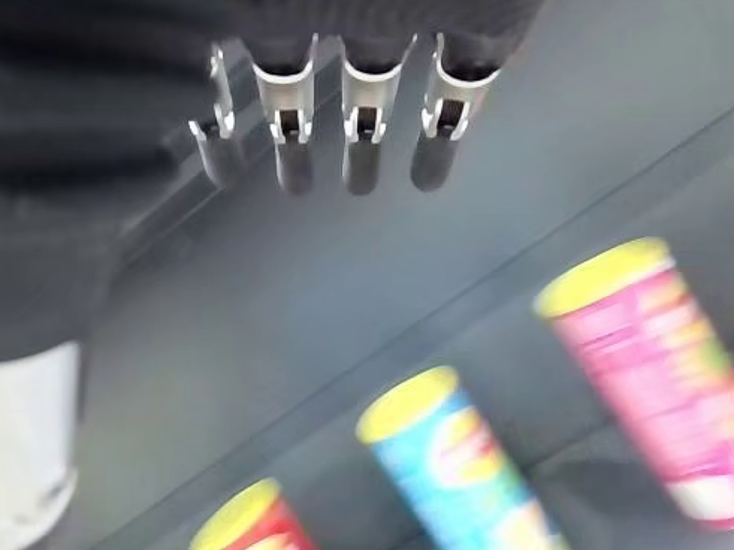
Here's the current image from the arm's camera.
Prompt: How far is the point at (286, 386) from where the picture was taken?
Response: 519 millimeters

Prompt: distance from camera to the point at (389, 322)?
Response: 512 millimeters

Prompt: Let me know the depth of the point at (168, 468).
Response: 533 millimeters

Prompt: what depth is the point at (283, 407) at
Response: 523 millimeters

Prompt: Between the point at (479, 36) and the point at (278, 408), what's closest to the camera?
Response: the point at (479, 36)

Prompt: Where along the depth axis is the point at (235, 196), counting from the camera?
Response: 478 millimeters

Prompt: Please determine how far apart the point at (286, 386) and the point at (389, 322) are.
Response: 135 millimeters

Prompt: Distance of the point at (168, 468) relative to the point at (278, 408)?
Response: 151 millimeters

